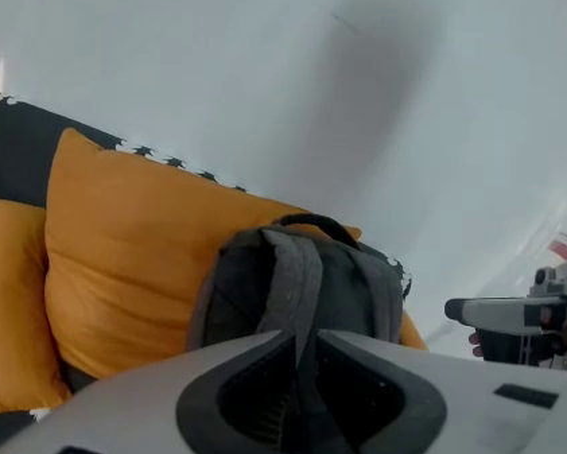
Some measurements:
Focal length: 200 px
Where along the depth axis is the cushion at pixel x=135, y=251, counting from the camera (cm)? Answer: roughly 26.9 cm
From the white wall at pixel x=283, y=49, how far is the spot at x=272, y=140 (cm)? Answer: roughly 17.1 cm
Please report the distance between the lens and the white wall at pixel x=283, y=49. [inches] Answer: roughly 11.9 in
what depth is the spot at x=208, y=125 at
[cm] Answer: roughly 36.1 cm
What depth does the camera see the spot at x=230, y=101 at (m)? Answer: roughly 0.343 m
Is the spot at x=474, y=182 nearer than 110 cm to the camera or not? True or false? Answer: true
